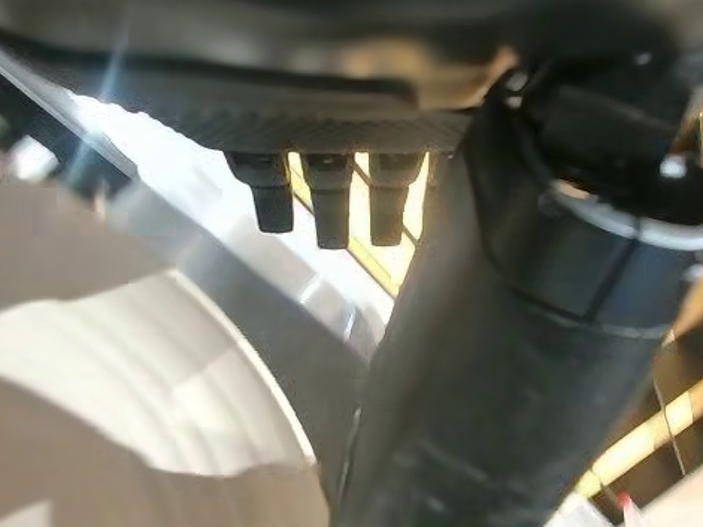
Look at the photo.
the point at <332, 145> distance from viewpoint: 83 millimeters
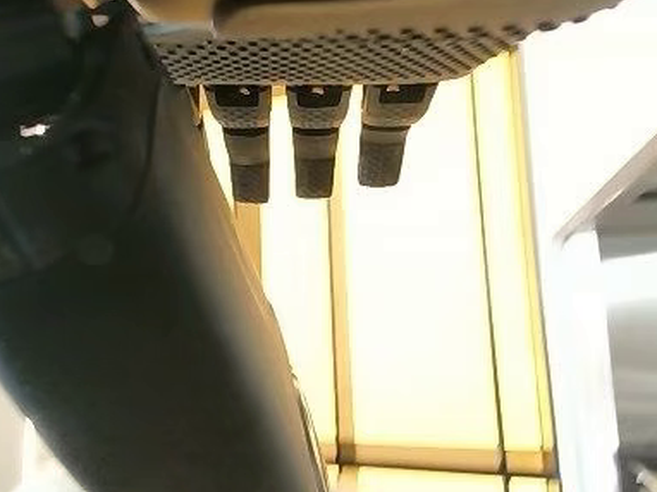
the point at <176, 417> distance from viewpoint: 64 millimeters
